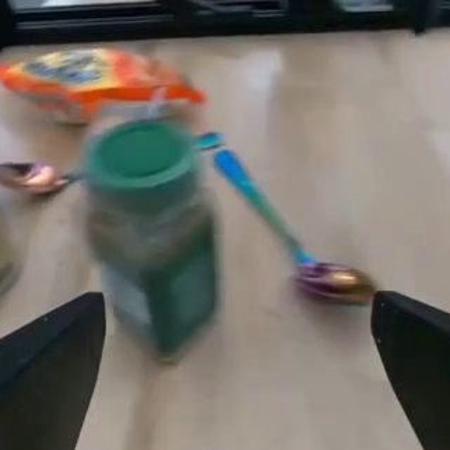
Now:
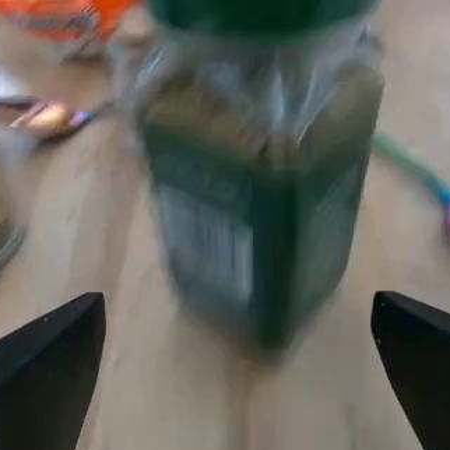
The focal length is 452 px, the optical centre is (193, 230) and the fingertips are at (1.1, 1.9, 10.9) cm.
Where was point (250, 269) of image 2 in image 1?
[147, 310]
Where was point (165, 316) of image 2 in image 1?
[111, 329]
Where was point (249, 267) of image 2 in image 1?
[147, 309]
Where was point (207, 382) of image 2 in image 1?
[131, 370]
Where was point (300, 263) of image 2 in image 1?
[173, 307]
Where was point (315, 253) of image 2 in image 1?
[186, 301]
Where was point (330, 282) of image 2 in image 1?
[201, 316]
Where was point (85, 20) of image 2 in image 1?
[71, 105]
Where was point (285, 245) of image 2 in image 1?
[164, 299]
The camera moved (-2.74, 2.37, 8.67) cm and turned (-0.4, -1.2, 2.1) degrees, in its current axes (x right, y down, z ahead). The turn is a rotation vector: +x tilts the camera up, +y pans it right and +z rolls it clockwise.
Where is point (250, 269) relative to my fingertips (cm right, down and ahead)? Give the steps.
Match in image 1: (147, 310)
Lens distortion: small
Without the rotation = (147, 310) rotated by (0.4, 1.2, -2.1) degrees = (159, 308)
Shift in x = 159 - 250 = -91 px
Pixels from centre = 159 - 193 = -34 px
Depth = (focal length * move right - pixels from centre * move ahead) / shift = (452 * (-2.74) - (-34) * 8.67) / (-91) = (-1238.48 - (-294.78)) / (-91) = -943.7 / (-91) = 10.4 cm
Right of the camera = (x - centre x) * depth / focal length = (250 - 193) * 10.4 / 452 = 1.3 cm
Down from the camera = (y - centre y) * depth / focal length = (269 - 230) * 10.4 / 452 = 0.9 cm
From the fingertips = (right, down, depth) - fingertips = (1.3, 0.9, 10.4) - (1.1, 1.9, 10.9) = (0.2, -1.0, -0.5) cm
If I closed now, would that point be between the fingertips? maybe
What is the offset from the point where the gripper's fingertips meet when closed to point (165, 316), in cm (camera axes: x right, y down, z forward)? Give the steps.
Match in image 1: (111, 329)
Lens distortion: small
Without the rotation = (111, 329) rotated by (0.4, 1.2, -2.1) degrees = (124, 328)
Shift in x = 124 - 165 = -41 px
Pixels from centre = 124 - 193 = -69 px
Depth = (focal length * move right - pixels from centre * move ahead) / shift = (452 * (-2.74) - (-69) * 8.67) / (-41) = (-1238.48 - (-598.23)) / (-41) = -640.25 / (-41) = 15.6 cm
Right of the camera = (x - centre x) * depth / focal length = (165 - 193) * 15.6 / 452 = -1.0 cm
Down from the camera = (y - centre y) * depth / focal length = (316 - 230) * 15.6 / 452 = 3.0 cm
From the fingertips = (right, down, depth) - fingertips = (-1.0, 3.0, 15.6) - (1.1, 1.9, 10.9) = (-2.1, 1.1, 4.7) cm
If I closed now, would that point be between the fingertips? no
